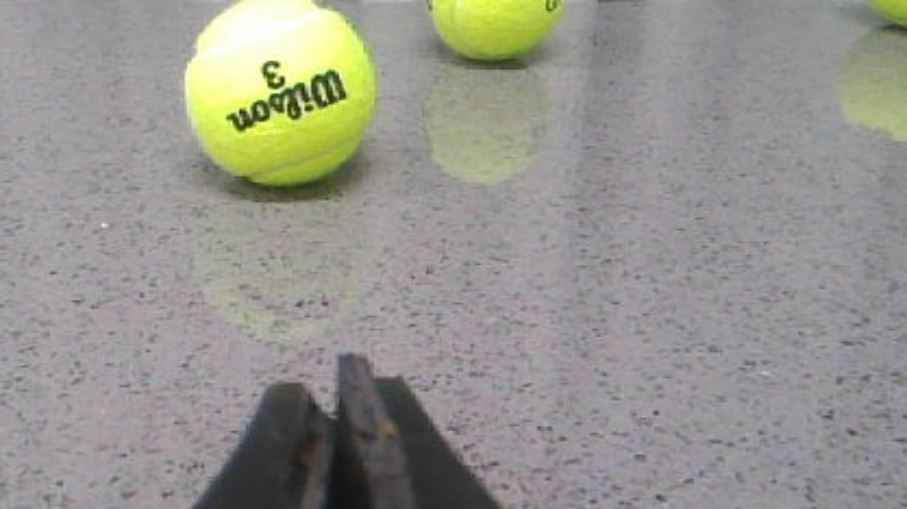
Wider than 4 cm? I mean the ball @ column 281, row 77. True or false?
true

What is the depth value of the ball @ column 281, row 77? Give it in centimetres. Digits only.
35.0

